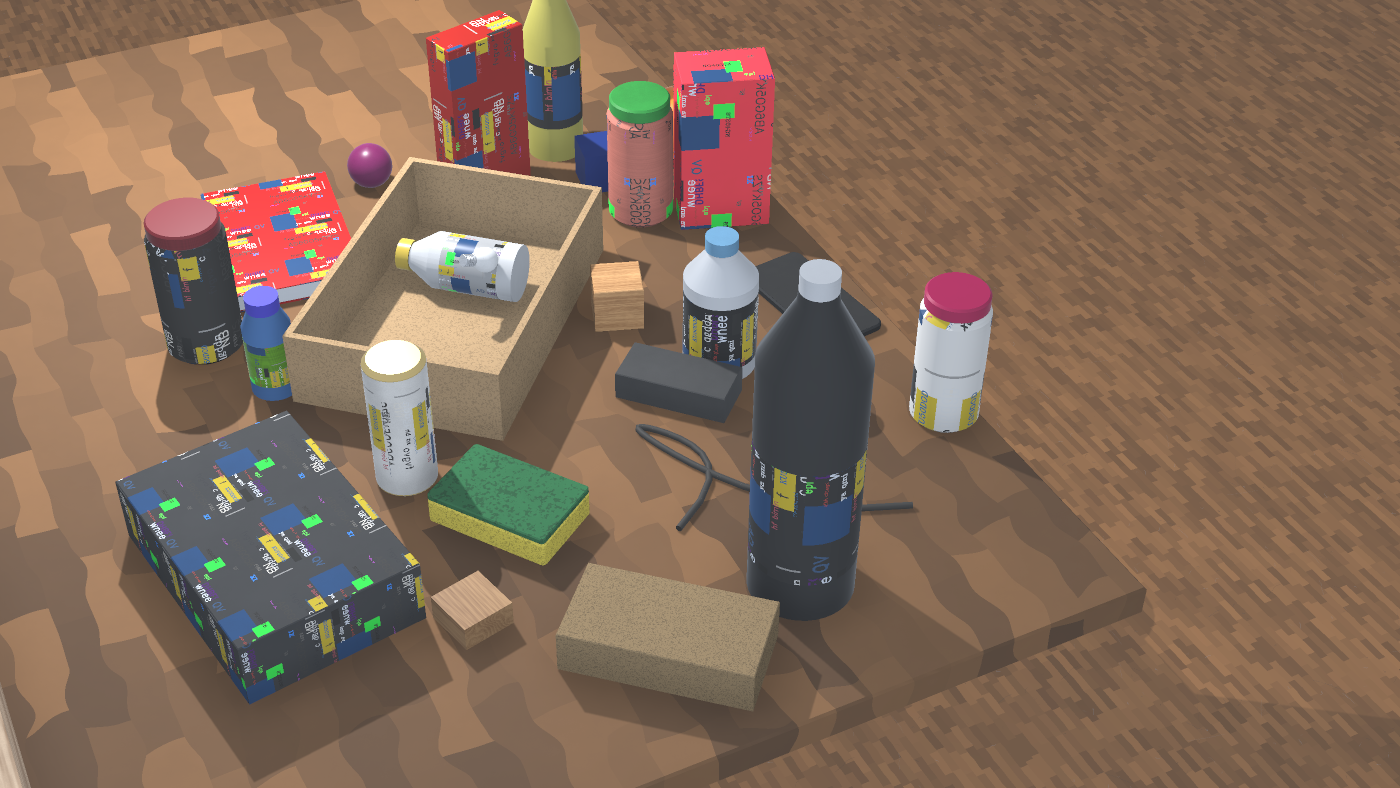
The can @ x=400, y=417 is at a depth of 1.53 m.
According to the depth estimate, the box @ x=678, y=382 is 1.67 m from the camera.
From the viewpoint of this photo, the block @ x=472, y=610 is 1.46 m away.
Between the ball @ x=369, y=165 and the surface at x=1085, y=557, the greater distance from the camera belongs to the ball @ x=369, y=165.
